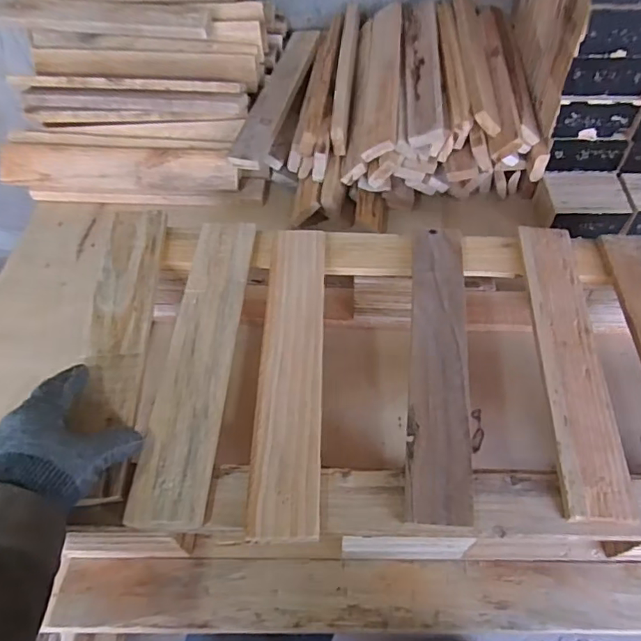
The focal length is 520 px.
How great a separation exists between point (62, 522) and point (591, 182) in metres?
0.78

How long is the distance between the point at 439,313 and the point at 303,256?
16.8cm

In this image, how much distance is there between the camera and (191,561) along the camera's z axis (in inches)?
20.42

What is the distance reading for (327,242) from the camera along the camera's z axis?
62.0cm

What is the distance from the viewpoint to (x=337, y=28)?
0.88 meters

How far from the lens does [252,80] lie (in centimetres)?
87.7

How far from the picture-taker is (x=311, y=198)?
2.505 ft

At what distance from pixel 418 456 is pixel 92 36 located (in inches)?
32.94

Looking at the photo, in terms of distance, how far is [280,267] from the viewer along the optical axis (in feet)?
1.94

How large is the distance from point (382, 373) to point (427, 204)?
0.33 meters

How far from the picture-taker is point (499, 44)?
82.7 centimetres

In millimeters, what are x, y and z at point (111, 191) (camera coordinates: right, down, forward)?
(-309, -193, 834)

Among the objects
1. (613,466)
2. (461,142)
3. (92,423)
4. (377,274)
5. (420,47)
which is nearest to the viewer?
(613,466)

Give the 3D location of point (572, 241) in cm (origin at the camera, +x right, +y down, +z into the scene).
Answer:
(30.7, -9.6, 60.6)

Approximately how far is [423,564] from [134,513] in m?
0.28

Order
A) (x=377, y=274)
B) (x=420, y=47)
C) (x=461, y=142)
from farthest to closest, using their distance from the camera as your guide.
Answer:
(x=420, y=47), (x=461, y=142), (x=377, y=274)

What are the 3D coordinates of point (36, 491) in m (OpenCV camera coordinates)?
(-0.186, 0.114, 0.366)

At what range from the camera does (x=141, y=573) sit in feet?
1.70

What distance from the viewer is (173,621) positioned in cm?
48.8

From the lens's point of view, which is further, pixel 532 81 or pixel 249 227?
pixel 532 81

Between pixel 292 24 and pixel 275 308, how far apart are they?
69.0cm

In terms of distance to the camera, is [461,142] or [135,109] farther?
[135,109]
